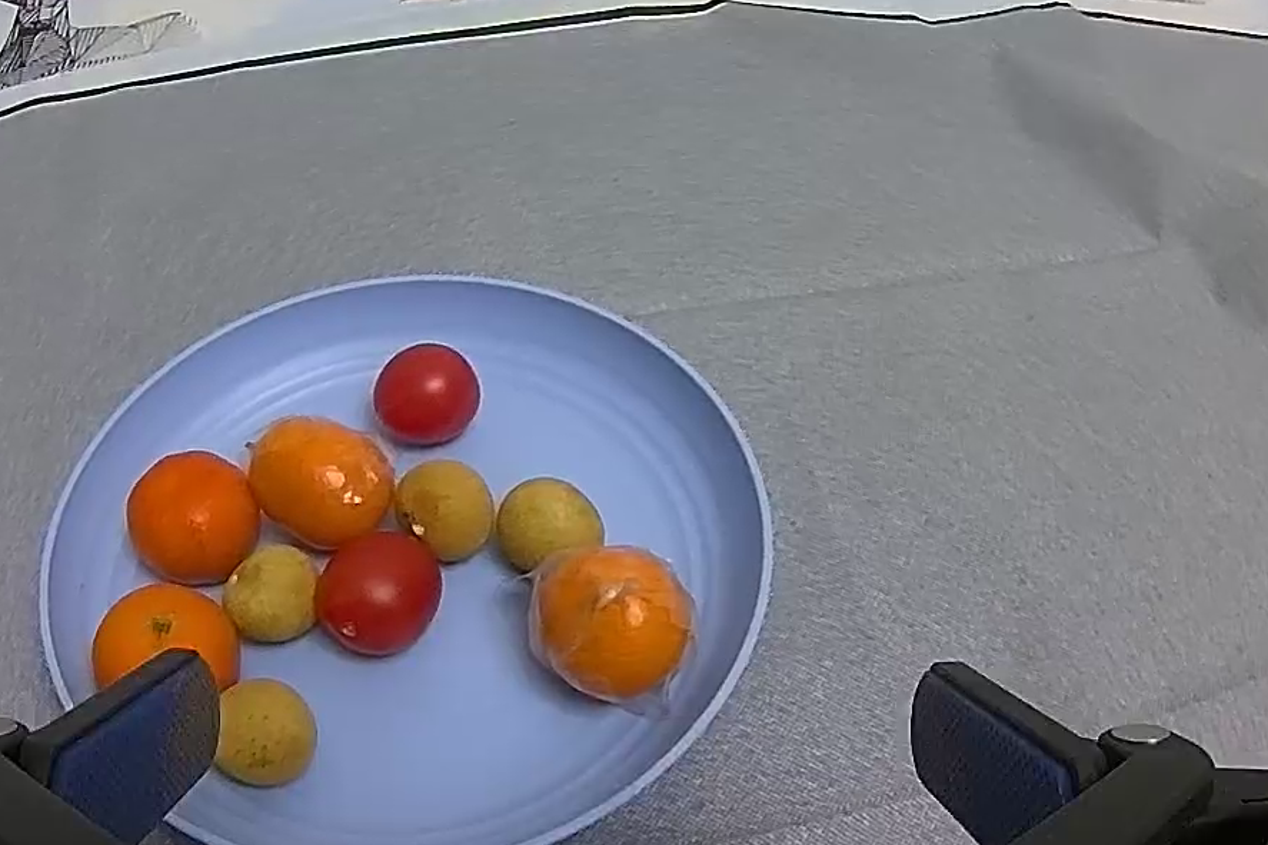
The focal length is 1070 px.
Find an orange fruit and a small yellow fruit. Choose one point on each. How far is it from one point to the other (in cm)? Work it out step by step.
Orange fruit: at (190, 516), depth ≈ 28.4 cm
Small yellow fruit: at (436, 503), depth ≈ 28.9 cm
Offset in the image plane ≈ 6.9 cm
Depth offset = 28.9 − 28.4 = 0.5 cm
Straight-line distance = √(offset in the image plane² + depth offset²) = √(6.9² + 0.5²) = 6.9 cm
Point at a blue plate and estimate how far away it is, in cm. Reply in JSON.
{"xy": [452, 755], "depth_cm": 26.0}
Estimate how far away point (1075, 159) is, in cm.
42.7
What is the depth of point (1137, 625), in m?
0.28
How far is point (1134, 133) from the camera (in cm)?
42.8
